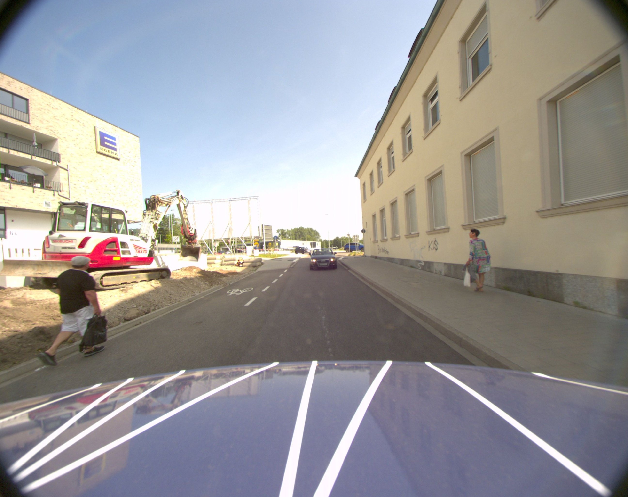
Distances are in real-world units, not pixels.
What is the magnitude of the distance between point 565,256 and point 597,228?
0.71 meters

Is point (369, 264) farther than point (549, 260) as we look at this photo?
Yes

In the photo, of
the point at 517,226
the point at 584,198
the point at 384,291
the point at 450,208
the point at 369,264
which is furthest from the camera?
the point at 369,264

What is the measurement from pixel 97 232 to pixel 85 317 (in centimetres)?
477

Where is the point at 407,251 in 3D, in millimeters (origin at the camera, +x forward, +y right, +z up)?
(11734, 4918, -46)

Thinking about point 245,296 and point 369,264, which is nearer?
point 245,296

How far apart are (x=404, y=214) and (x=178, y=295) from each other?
11035 millimetres

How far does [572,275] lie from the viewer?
4.11m

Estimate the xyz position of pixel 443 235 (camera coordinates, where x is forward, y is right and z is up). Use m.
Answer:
(8.25, 4.78, 0.60)

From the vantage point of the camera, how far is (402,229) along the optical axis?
39.9 ft

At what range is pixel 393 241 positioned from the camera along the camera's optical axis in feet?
45.1

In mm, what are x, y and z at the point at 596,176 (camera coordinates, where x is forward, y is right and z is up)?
(3852, 4909, 1293)

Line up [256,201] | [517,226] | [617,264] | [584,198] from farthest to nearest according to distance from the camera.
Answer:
[256,201] > [517,226] > [584,198] > [617,264]

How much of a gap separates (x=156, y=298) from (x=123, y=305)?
1.00 m

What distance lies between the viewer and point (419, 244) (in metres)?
10.3

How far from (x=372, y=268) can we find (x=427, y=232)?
407 centimetres

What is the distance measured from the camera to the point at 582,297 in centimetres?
394

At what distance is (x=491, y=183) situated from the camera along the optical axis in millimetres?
6137

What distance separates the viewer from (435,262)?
8.93 m

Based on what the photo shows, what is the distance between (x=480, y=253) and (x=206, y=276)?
37.0 ft

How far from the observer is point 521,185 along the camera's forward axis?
5.03m

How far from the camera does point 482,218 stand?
6.53 m

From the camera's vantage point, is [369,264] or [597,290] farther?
[369,264]
